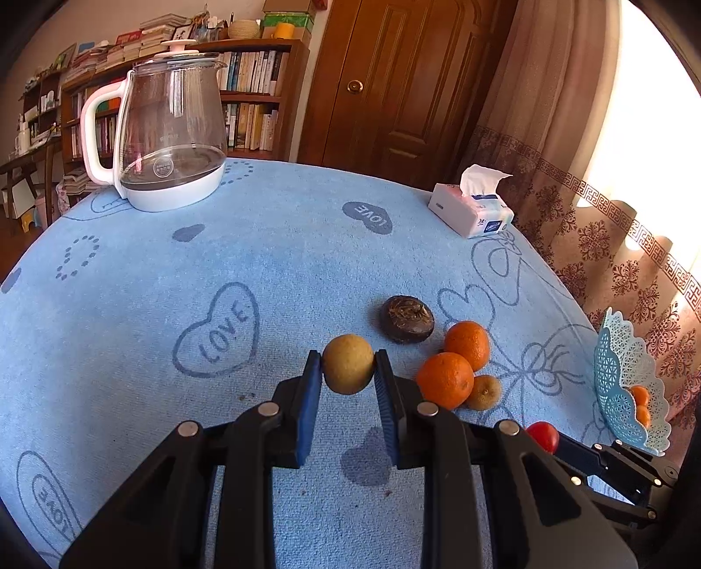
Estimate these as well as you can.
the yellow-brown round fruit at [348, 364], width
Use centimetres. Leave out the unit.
2.2
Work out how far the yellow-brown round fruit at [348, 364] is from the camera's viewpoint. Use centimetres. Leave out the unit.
10.9
